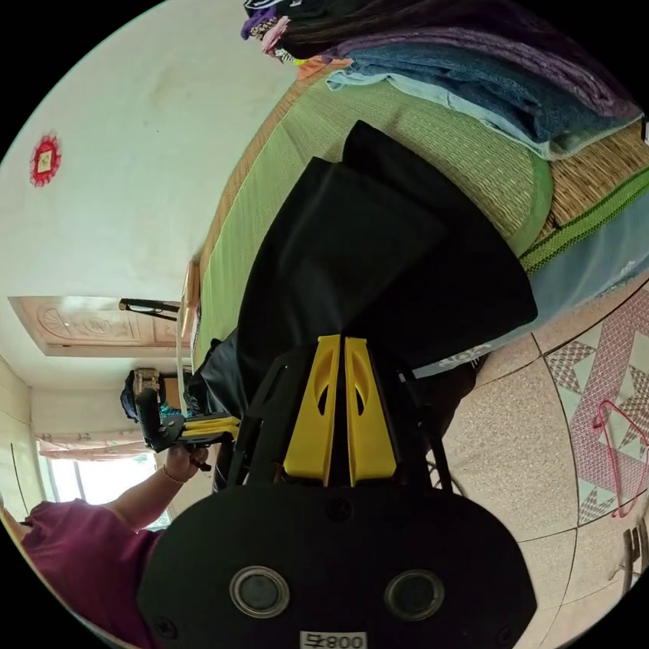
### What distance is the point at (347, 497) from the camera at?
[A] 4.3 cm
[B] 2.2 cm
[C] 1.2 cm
A

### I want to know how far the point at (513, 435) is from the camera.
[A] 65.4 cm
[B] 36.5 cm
A

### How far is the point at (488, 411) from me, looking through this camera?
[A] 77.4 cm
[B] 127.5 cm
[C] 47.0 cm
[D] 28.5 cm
A

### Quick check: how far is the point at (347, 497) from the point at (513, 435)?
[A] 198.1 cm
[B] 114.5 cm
B

